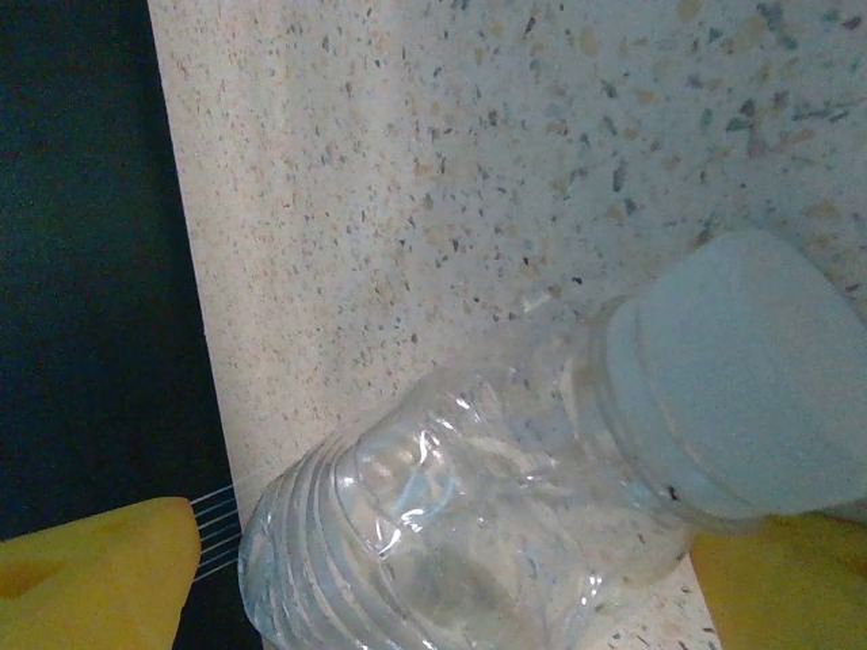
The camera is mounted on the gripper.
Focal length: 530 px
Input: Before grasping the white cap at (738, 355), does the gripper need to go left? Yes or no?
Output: no
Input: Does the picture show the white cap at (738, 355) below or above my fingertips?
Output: above
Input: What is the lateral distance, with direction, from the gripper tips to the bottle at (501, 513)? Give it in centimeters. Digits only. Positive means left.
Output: -1.2
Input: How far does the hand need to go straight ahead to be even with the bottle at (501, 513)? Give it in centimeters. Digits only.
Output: 1.3
